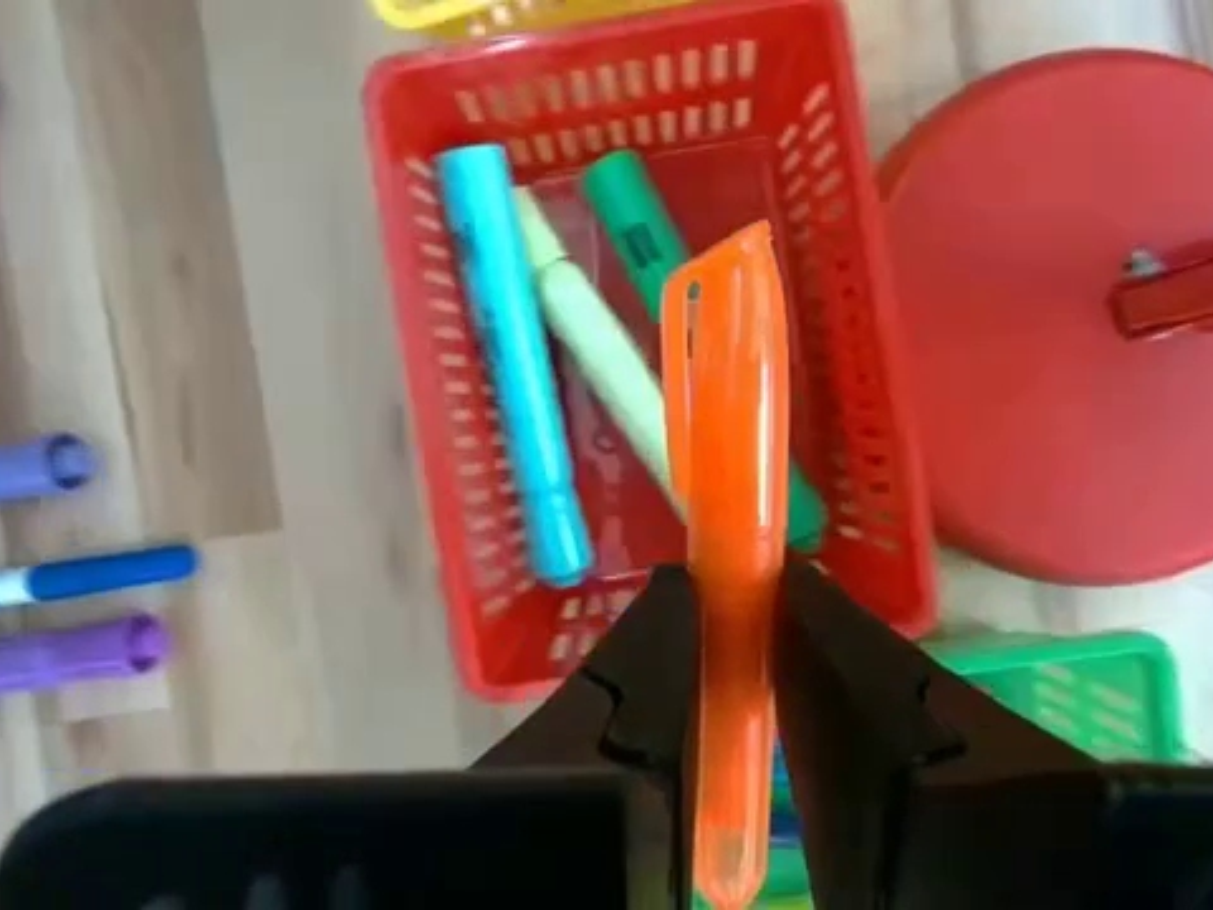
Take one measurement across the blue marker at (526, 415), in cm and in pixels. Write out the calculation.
True span: about 11.7 cm
Edge pixels: (467, 147), (563, 584)
Apparent span = sqrt((563 - 467)^2 + (584 - 147)^2) = 447 px
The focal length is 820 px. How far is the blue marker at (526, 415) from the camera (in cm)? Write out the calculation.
Depth = focal length * true span / apparent span = 820 * 11.7 / 447 = 21.5 cm
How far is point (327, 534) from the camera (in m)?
0.249
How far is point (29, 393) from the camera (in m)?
0.249
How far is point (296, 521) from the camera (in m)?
0.249
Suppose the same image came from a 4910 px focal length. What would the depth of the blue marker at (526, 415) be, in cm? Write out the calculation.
Depth = focal length * true span / apparent span = 4910 * 11.7 / 447 = 128.5 cm
